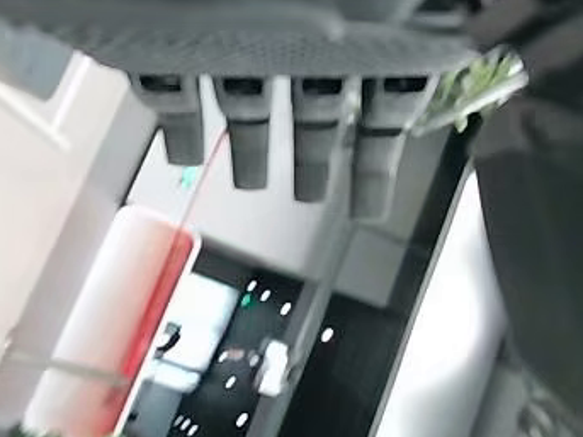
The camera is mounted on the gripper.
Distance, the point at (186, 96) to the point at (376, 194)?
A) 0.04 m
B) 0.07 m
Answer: B
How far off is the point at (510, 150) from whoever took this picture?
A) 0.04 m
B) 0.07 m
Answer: B
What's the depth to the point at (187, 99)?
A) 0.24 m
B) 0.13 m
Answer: B
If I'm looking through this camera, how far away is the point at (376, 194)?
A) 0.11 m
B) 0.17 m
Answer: B
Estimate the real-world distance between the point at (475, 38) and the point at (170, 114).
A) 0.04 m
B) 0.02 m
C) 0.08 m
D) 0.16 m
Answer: C
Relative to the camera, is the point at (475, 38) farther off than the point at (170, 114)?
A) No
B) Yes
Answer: A
